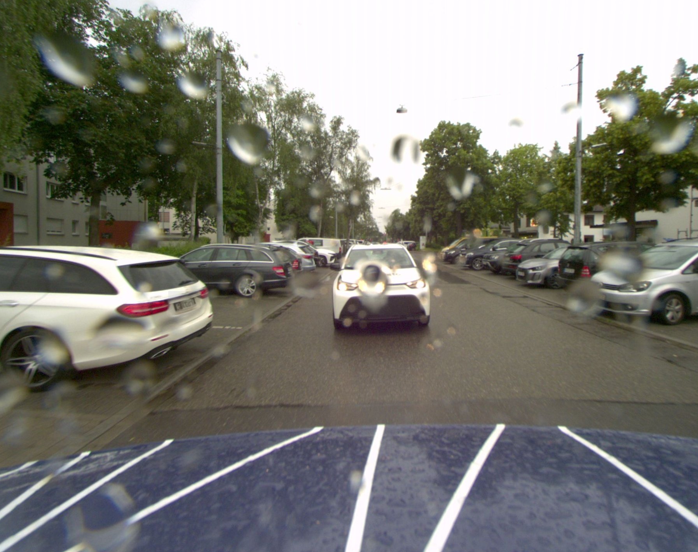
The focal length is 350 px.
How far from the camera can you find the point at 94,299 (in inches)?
162

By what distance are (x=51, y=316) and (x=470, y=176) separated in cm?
3072

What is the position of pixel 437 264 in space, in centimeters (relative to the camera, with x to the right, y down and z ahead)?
(665, -87, 2563)

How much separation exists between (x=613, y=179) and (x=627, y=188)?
150 inches

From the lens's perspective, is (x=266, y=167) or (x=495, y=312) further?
(x=266, y=167)

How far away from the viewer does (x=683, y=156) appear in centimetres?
1507

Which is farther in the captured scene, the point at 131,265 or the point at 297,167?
the point at 297,167

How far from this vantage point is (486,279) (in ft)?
49.7

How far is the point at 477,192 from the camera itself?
31.0 meters

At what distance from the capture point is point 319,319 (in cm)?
806

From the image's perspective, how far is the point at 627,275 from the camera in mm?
6944

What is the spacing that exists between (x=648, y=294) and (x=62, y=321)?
29.1ft

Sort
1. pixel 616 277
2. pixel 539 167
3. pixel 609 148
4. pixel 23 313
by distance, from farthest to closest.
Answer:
1. pixel 539 167
2. pixel 609 148
3. pixel 616 277
4. pixel 23 313

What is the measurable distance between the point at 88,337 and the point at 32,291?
0.79 meters

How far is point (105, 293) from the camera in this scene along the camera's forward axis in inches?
163

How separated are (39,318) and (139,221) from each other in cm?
3571

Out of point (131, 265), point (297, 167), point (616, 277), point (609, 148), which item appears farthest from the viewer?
point (297, 167)

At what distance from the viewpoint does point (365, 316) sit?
5.60m

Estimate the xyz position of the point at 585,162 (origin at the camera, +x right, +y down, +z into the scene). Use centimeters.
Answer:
(1333, -636, 1820)

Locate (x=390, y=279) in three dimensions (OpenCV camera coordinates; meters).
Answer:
(0.76, 0.05, 6.12)

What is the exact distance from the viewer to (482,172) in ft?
107

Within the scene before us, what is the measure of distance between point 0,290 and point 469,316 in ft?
24.4

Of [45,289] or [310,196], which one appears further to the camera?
[310,196]
